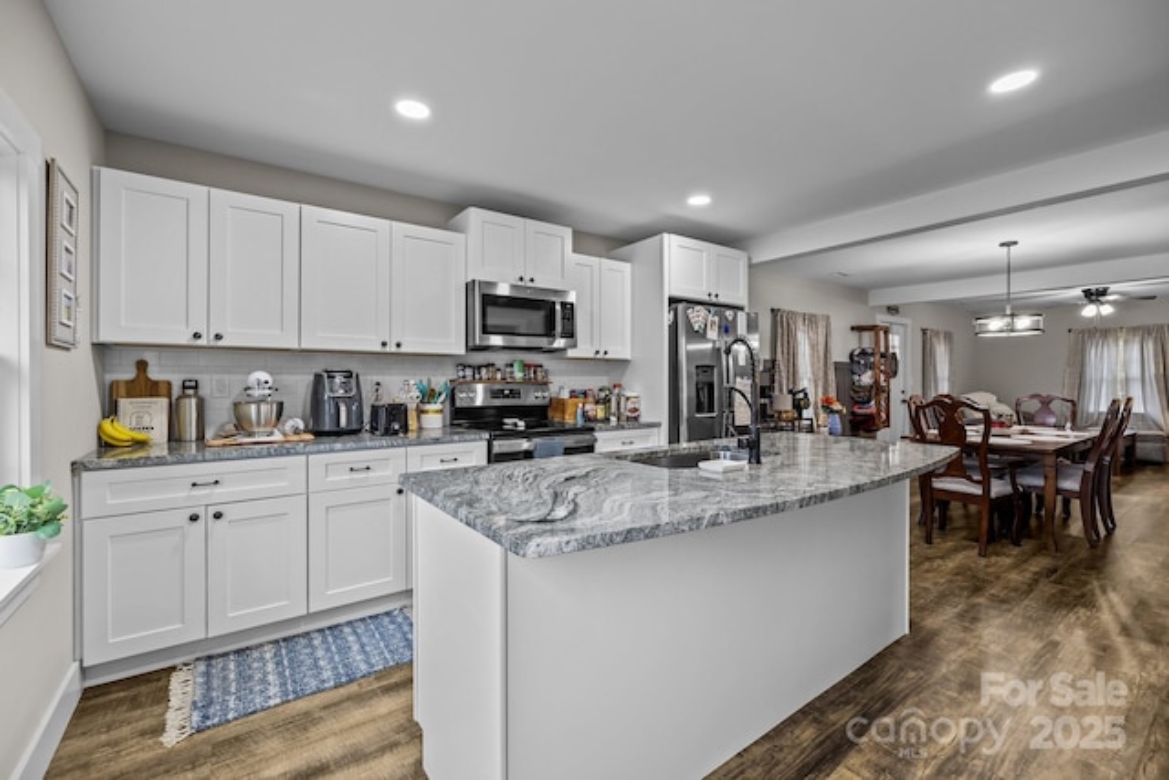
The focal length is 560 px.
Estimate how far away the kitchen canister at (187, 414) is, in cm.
277.7
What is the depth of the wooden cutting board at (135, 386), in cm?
272.3
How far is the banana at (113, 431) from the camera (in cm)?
246.1
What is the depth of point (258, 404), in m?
2.936
